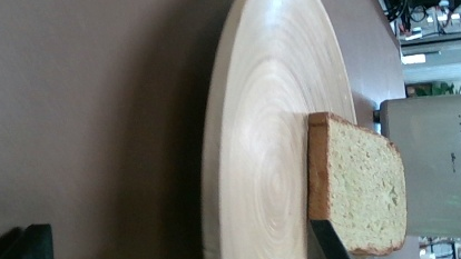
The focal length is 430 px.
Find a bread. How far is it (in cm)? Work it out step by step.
Location: (356, 179)
Opposite edges: (357, 126), (357, 255)
Apparent span = 255 - 126 = 129 px
Physical span ~ 10.7 cm
Distance = focal length * physical span / apparent span = 430 * 10.7 / 129 = 35.7 cm
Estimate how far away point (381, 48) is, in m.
1.012
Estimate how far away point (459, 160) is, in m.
0.714
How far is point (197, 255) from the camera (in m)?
0.231
